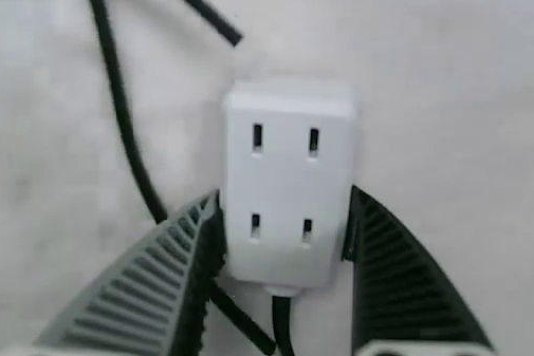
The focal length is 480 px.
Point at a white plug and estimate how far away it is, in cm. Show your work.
Position in the image: (291, 126)
Edge pixels: (223, 184), (350, 189)
Size in the image = sqrt((350 - 223)^2 + (189 - 184)^2) = 127 px
Physical size: about 2.8 cm
Depth = focal length * physical size / size in the image = 480 * 2.8 / 127 = 10.6 cm
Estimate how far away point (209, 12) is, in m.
0.110
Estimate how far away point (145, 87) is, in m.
0.118
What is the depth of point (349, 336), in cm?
14.1
